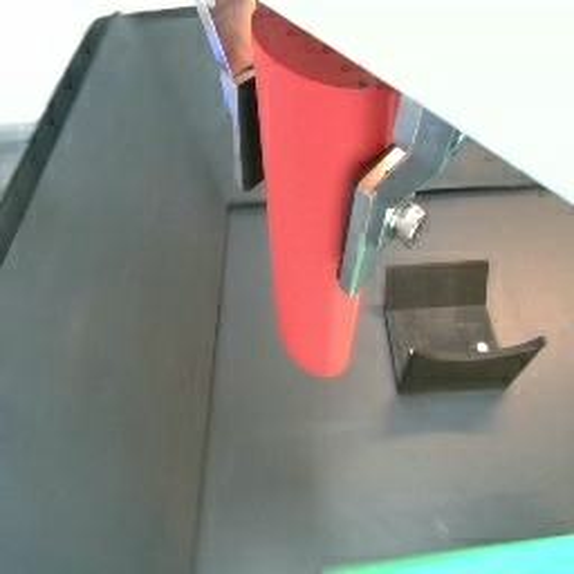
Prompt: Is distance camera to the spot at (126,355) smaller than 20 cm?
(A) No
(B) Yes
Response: (A) No

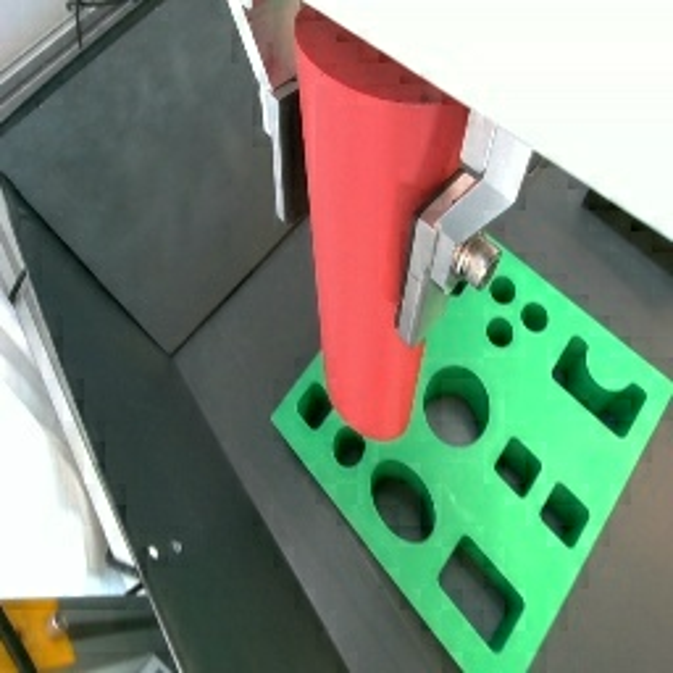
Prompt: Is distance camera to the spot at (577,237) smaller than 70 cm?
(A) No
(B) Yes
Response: (B) Yes

